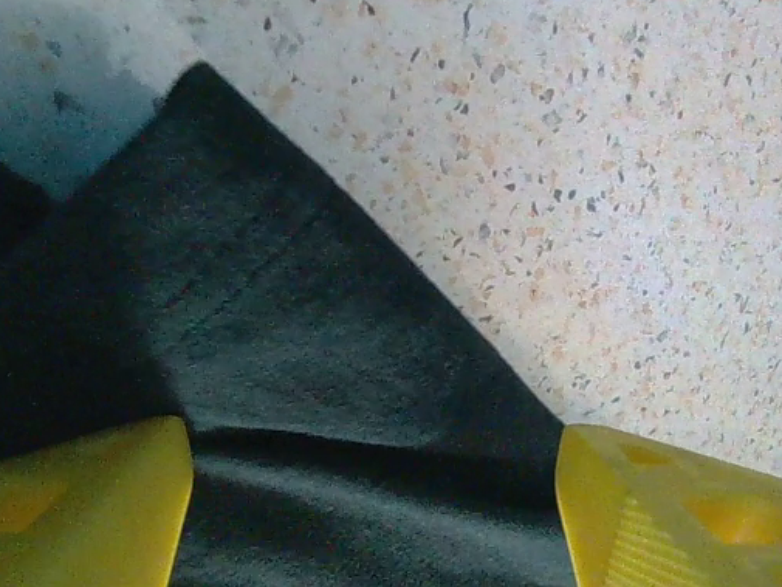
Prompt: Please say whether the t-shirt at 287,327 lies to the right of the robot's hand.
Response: no

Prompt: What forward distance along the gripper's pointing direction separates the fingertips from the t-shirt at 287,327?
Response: 0.015 meters

